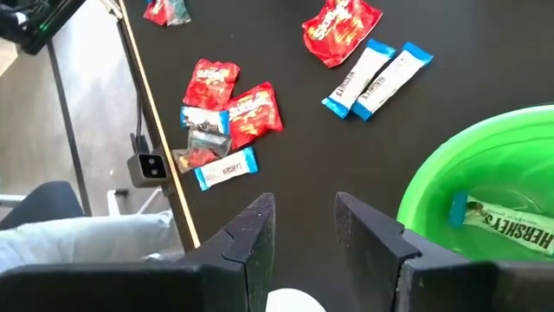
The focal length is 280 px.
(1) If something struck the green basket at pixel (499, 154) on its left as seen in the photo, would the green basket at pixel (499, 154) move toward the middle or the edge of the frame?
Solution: The edge
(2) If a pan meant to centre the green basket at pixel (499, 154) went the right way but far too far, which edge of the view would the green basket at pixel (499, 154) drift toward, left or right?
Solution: Left
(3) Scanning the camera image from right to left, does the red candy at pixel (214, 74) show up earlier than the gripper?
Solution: No
